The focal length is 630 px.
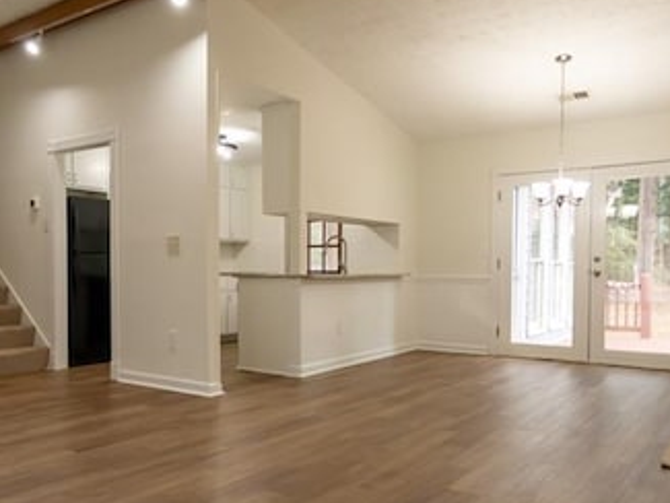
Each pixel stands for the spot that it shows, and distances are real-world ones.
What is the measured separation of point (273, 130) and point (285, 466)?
3727mm

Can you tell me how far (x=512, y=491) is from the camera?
2.81m

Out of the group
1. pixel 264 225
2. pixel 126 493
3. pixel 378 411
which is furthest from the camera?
pixel 264 225

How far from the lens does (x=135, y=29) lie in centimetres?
524

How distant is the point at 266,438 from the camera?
357cm

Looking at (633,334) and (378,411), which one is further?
(633,334)

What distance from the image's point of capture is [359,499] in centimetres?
262

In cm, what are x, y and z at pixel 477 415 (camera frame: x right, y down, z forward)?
(95, 112, 434)

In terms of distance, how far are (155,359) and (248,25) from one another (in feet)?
9.42

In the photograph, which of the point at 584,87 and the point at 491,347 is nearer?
the point at 584,87

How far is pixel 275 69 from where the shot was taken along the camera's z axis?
556cm

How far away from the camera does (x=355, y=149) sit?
267 inches

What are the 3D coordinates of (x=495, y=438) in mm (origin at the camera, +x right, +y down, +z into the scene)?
(923, 1098, 3737)

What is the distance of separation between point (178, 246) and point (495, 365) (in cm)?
365

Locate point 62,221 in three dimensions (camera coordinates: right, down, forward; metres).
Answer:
(-2.66, -0.29, 5.86)

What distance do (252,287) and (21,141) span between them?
279cm

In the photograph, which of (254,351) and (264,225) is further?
(264,225)

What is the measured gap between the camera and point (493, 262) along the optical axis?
7.63 metres

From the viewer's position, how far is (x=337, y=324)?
6393 millimetres

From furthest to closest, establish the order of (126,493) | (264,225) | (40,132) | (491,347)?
(264,225)
(491,347)
(40,132)
(126,493)

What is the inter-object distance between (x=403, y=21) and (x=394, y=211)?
2.61 metres

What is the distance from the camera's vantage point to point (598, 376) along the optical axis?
20.3 ft

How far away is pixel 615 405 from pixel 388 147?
3.82 metres
